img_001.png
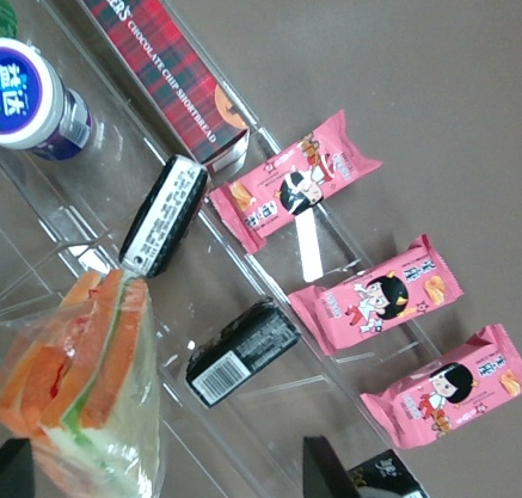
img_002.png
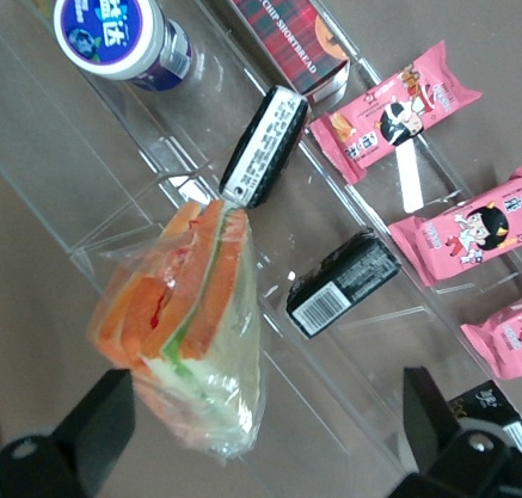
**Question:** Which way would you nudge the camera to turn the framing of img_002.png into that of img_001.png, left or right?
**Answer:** right

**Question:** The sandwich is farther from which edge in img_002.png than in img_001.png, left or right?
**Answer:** left

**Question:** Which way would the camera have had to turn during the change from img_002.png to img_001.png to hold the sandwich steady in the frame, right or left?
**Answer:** left

